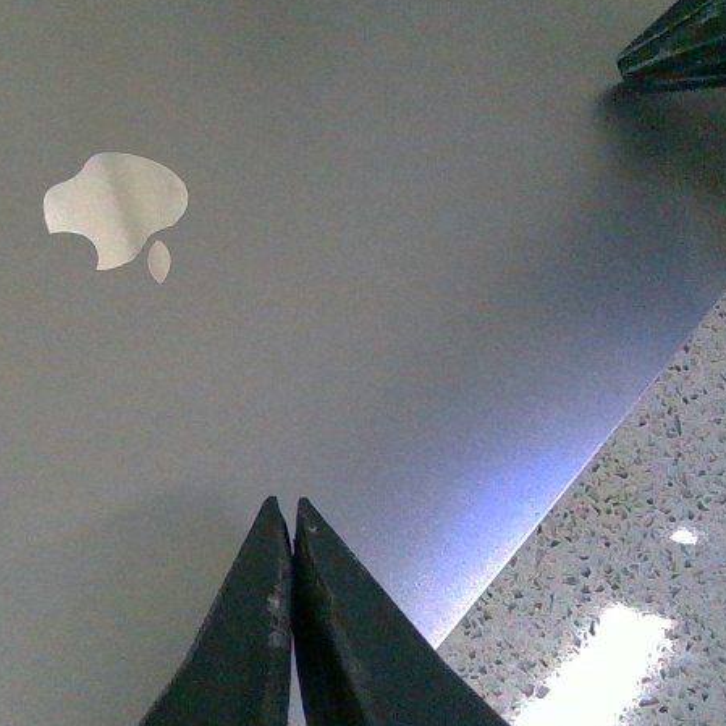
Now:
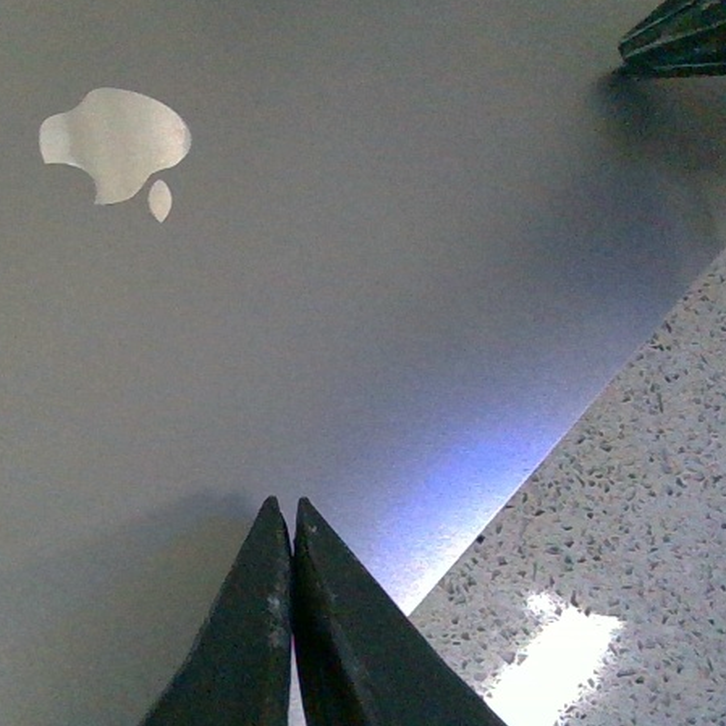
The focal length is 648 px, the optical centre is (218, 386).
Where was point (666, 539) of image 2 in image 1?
[688, 564]
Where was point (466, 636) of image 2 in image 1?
[483, 669]
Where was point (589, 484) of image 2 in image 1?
[605, 512]
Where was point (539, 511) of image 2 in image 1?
[554, 542]
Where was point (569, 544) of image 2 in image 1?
[587, 573]
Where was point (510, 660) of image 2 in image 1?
[529, 692]
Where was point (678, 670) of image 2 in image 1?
[703, 697]
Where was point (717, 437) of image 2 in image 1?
out of view
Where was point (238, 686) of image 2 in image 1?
on the gripper
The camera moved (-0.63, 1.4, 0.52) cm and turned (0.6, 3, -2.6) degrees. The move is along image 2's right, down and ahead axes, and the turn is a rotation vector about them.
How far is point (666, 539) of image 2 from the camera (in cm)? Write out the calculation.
Match in image 1: (688, 564)
Lens distortion: small
Corrected for the turn = (688, 564) rotated by (-0.6, -3, 2.6) degrees = (631, 585)
Disparity in y = 585 - 539 = 46 px
Pixels from centre = 585 - 386 = 199 px
Depth = (focal length * move down - pixels from centre * move ahead) / disparity = (648 * 1.4 - 199 * 0.52) / 46 = (907.2 - 103.48) / 46 = 803.72 / 46 = 17.5 cm
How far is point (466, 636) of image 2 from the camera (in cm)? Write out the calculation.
Match in image 1: (483, 669)
Lens distortion: small
Corrected for the turn = (483, 669) rotated by (-0.6, -3, 2.6) degrees = (432, 682)
Disparity in y = 682 - 636 = 46 px
Pixels from centre = 682 - 386 = 296 px
Depth = (focal length * move down - pixels from centre * move ahead) / disparity = (648 * 1.4 - 296 * 0.52) / 46 = (907.2 - 153.92) / 46 = 753.28 / 46 = 16.4 cm
